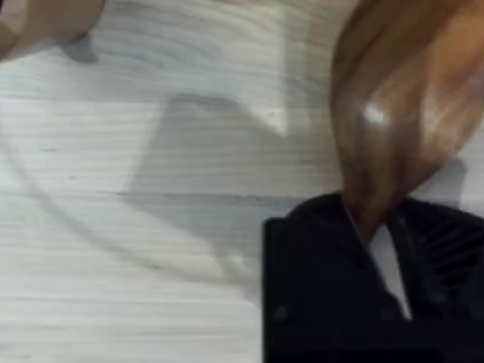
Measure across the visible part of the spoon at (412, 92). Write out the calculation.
Real span ≈ 6.4 cm
Endpoints: (335, 46), (475, 129)
Span in pixels = √((475 − 335)² + (129 − 46)²) = 163 px
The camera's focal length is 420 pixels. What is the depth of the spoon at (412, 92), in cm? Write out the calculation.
Depth = focal length × real span ÷ span in pixels = 420 × 6.4 ÷ 163 = 16.5 cm
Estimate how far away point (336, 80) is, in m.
0.17
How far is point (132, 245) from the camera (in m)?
0.22
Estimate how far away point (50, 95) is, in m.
0.19
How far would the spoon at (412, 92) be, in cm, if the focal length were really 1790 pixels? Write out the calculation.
Depth = focal length × real span ÷ span in pixels = 1790 × 6.4 ÷ 163 = 70.3 cm
